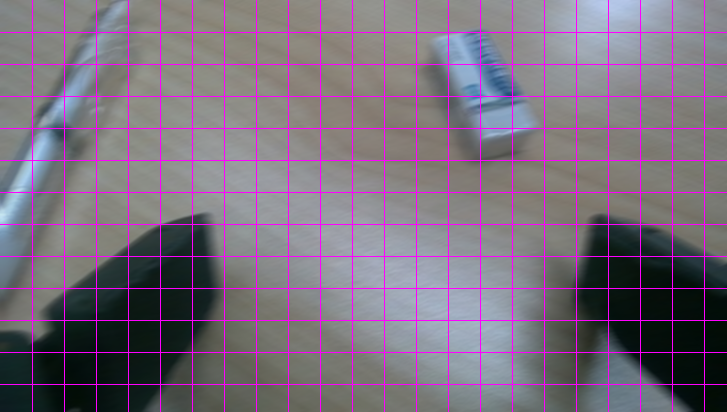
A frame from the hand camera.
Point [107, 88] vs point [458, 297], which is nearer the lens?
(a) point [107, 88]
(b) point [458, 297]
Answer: (b) point [458, 297]
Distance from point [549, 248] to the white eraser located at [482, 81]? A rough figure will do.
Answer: 2 inches.
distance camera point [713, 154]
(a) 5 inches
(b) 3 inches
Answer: (a) 5 inches
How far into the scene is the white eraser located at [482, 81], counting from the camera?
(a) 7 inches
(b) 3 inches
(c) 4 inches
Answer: (c) 4 inches
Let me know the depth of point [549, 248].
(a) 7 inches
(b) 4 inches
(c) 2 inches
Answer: (b) 4 inches
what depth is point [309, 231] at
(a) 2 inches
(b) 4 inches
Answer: (b) 4 inches
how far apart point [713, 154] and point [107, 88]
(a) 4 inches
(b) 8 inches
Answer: (b) 8 inches
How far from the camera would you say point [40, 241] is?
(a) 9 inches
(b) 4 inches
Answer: (b) 4 inches
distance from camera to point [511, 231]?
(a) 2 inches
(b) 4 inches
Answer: (b) 4 inches
